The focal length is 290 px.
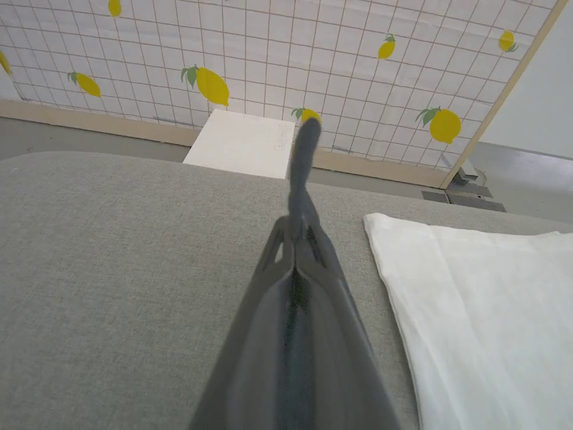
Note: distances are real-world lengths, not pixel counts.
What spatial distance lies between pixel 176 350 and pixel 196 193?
0.149 metres

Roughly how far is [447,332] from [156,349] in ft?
0.657

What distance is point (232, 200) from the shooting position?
28.5 cm

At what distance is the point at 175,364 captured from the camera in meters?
0.182

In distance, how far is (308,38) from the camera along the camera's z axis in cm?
62.0

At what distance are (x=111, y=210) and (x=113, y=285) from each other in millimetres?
80

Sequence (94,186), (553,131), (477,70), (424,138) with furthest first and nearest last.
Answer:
1. (553,131)
2. (424,138)
3. (477,70)
4. (94,186)

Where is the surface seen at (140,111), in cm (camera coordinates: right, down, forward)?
(-41.2, -29.1, 80.7)

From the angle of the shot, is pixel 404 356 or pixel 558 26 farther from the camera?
pixel 558 26

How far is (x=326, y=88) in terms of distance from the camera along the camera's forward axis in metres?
0.700

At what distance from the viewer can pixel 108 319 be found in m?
0.195

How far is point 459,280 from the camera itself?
24.4cm

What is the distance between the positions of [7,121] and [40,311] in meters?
1.056

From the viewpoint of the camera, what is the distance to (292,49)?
640 mm

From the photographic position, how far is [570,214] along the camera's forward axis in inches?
34.74

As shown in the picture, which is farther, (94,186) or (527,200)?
(527,200)

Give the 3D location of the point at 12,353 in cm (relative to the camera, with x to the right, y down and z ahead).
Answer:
(-17.1, 8.7, 17.5)

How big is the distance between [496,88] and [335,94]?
366 millimetres

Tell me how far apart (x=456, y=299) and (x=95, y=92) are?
0.943 metres

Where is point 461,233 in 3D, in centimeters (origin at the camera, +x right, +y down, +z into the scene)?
(16.9, 1.8, 28.5)

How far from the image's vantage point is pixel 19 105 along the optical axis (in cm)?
83.2

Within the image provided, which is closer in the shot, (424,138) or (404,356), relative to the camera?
(404,356)

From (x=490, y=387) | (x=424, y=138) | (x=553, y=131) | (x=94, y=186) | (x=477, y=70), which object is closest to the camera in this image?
(x=490, y=387)
